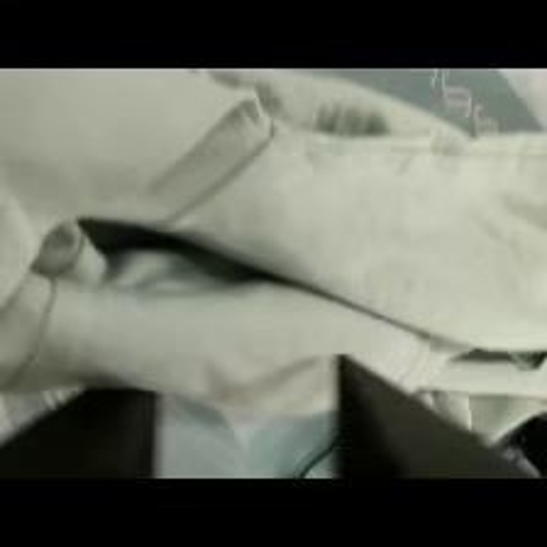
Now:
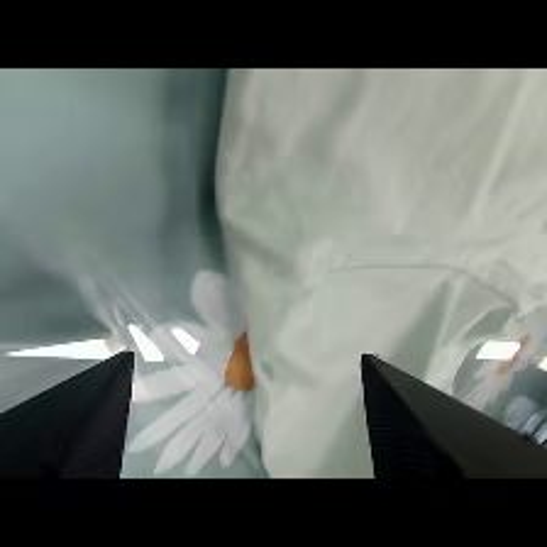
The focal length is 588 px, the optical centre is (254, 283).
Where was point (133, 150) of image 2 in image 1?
out of view
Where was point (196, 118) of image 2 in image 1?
out of view
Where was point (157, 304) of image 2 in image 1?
out of view
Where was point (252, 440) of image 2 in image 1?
out of view
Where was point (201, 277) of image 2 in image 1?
out of view
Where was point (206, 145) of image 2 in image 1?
out of view
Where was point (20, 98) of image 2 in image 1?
out of view
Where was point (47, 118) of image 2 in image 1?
out of view
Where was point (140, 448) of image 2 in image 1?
out of view
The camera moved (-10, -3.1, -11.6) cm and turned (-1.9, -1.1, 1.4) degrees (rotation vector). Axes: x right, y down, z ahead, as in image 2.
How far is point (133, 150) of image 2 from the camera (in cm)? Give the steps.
Same point in image 1: out of view, so can't triangulate
Depth ≈ 14.5 cm
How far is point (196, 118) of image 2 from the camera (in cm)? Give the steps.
Same point in image 1: out of view, so can't triangulate
Depth ≈ 15.2 cm
